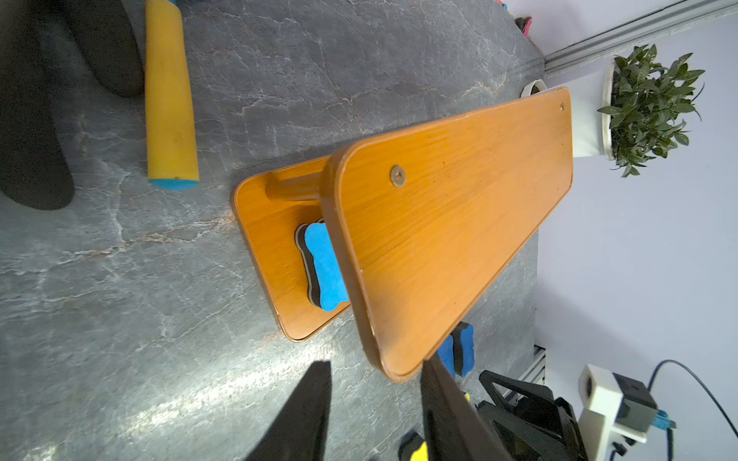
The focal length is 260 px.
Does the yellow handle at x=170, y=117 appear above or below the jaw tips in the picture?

above

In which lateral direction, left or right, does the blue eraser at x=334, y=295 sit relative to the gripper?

left

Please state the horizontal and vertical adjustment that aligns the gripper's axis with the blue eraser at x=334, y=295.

left: 3.1 cm, down: 5.8 cm

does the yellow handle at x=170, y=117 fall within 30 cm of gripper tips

yes

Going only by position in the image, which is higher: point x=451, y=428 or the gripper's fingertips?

the gripper's fingertips

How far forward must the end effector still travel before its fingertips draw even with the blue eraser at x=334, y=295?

about 10.8 cm

